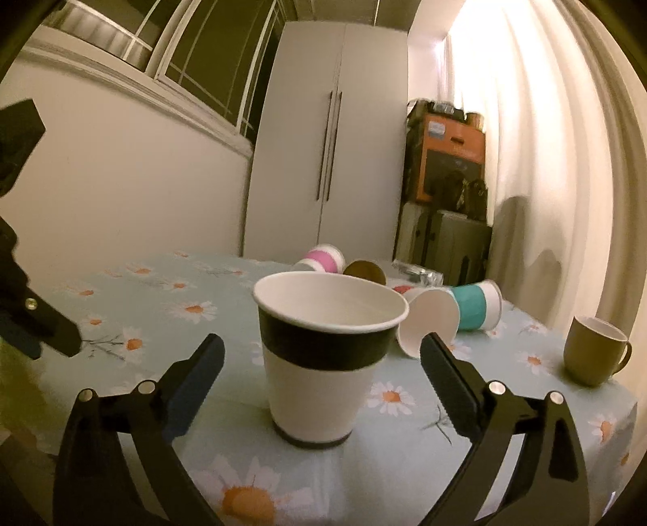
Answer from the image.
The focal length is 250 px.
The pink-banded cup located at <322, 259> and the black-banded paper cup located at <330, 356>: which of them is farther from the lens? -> the pink-banded cup
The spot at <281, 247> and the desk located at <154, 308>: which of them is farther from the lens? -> the spot at <281, 247>
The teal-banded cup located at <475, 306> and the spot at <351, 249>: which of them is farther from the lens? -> the spot at <351, 249>
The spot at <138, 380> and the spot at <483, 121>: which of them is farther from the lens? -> the spot at <483, 121>
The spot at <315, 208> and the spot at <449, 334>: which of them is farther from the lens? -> the spot at <315, 208>
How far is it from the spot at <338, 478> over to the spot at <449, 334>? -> 18.9 cm
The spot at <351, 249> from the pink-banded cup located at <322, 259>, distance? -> 124.1 cm
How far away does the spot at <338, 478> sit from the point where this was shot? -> 9.5 cm
